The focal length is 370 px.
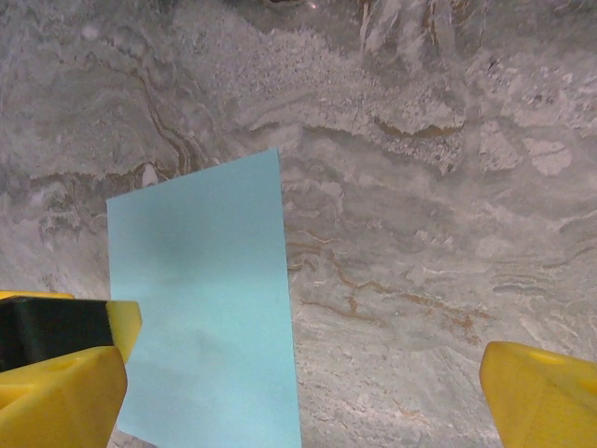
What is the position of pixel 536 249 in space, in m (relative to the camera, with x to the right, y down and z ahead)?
(0.088, 0.009, 0.133)

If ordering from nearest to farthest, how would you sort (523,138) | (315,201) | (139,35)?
(523,138)
(315,201)
(139,35)

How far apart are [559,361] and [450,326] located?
2.98 inches

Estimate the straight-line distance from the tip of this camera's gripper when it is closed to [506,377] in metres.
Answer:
0.048

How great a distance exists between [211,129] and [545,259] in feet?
0.653

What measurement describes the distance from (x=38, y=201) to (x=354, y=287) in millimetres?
408

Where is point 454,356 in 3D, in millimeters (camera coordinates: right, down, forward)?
(64, 54, 150)

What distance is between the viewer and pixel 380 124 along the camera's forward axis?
17.1 cm

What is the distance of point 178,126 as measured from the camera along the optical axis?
261mm

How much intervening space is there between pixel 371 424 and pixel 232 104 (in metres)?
0.195

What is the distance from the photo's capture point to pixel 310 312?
0.631 ft

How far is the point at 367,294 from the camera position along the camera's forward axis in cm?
17.3

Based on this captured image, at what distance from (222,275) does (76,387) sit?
0.513 ft

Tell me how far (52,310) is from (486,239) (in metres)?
0.186

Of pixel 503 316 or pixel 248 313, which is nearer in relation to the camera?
pixel 503 316

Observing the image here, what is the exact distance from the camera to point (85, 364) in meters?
0.080

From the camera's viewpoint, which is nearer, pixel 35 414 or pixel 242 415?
pixel 35 414

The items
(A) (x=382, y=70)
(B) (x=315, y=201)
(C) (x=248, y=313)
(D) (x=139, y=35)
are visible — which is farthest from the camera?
(D) (x=139, y=35)

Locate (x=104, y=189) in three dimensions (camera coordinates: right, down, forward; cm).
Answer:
(-17.5, -3.1, 32.4)

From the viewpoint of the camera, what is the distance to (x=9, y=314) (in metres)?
0.151

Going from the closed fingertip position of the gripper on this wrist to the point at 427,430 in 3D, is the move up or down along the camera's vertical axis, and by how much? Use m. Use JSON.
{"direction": "down", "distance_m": 0.054}

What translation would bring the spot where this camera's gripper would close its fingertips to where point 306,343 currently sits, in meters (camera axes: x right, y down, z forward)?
(0.002, 0.028, 0.100)

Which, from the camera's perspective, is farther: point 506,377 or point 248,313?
point 248,313

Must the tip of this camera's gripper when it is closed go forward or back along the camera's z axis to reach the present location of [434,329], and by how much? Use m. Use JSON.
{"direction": "forward", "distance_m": 0.062}

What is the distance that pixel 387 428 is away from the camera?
0.546 feet

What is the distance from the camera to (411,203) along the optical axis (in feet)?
0.529

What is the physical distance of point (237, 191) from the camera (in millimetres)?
225
